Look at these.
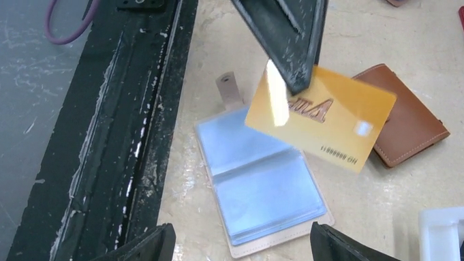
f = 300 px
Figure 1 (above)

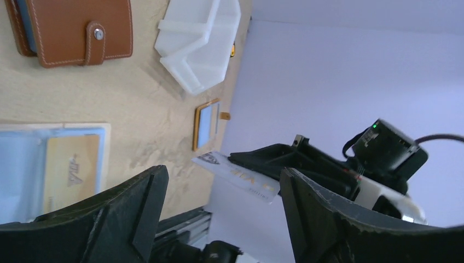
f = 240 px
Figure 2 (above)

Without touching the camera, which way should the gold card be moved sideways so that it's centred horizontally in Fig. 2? right
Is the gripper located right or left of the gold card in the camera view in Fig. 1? left
